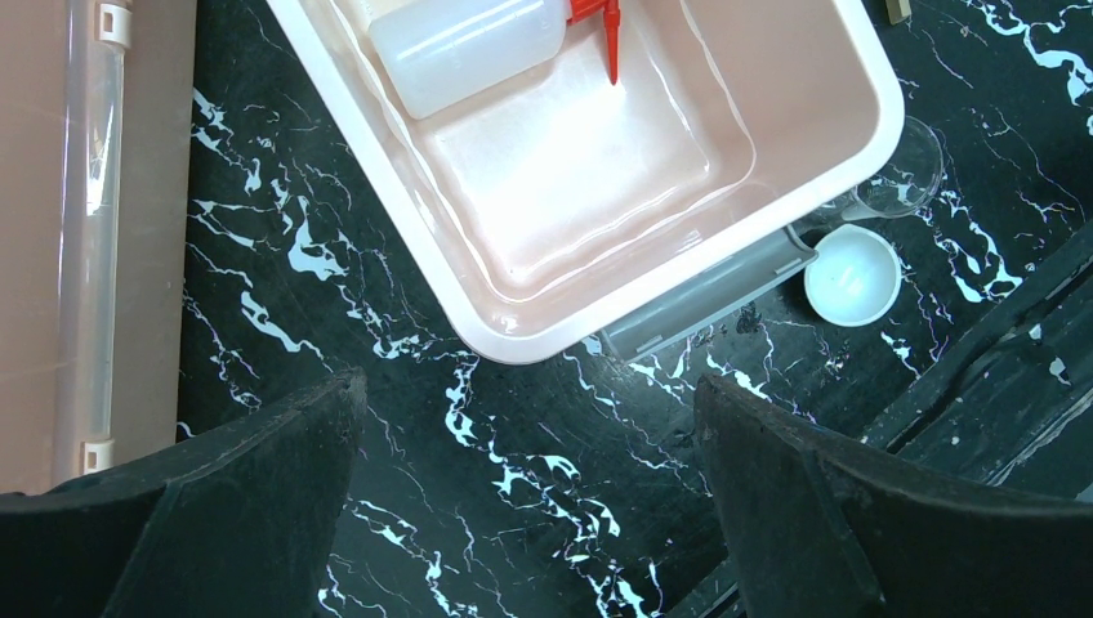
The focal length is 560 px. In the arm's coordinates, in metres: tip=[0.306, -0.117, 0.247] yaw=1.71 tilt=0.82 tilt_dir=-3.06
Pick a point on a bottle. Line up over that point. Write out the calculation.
Bottle: at (456, 45)
Where the gripper would land: (517, 344)
Error right in the picture ≈ -0.031 m
Error up in the picture ≈ 0.157 m
Picture right, in the arm's axes = (cos(yaw), sin(yaw)) = (cos(1.71), sin(1.71)) = (-0.139, 0.990)
Picture up, in the arm's axes = (-sin(yaw), cos(yaw)) = (-0.990, -0.139)
Move = error right * picture right + error up * picture up = -0.031 * (-0.139, 0.990) + 0.157 * (-0.990, -0.139) = (-0.151, -0.053) m
New position = tip + move = (0.306, -0.117) + (-0.151, -0.053) = (0.155, -0.170) m
Distance to move = sqrt((-0.151)^2 + (-0.053)^2) = 0.160 m
Already lined up (within 0.02 m)? 0.160 >= 0.02, so no
